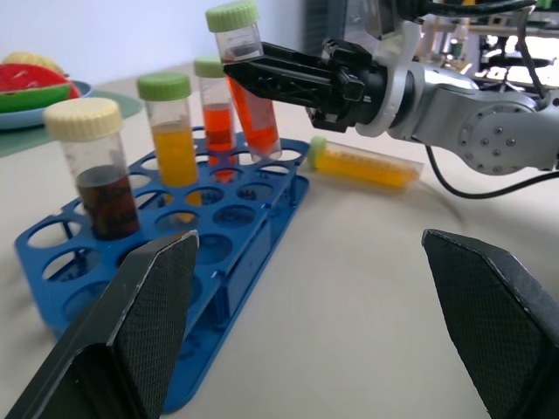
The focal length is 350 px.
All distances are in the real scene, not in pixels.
Question: Straight-line distance, the point at [172, 340] to the point at [227, 61]?
Answer: 21.0 centimeters

Question: Please give distance of the point at [107, 198] from the point at [38, 342].
Answer: 9.2 centimeters

Question: So which is further, the point at [46, 303] or the point at [65, 225]?
Answer: The point at [65, 225]

Question: dist the point at [46, 303] to the point at [65, 225]?
Answer: 7.9 centimeters

Question: Which is closer: the point at [107, 198], the point at [227, 61]?
Answer: The point at [107, 198]

Question: From where this photo was taken, how far away is the point at [38, 342]?
Answer: 19.3 centimeters

Question: Is the point at [545, 104] nearer to the point the photo was taken from than the point at [172, 340]? (Y/N)
Answer: N

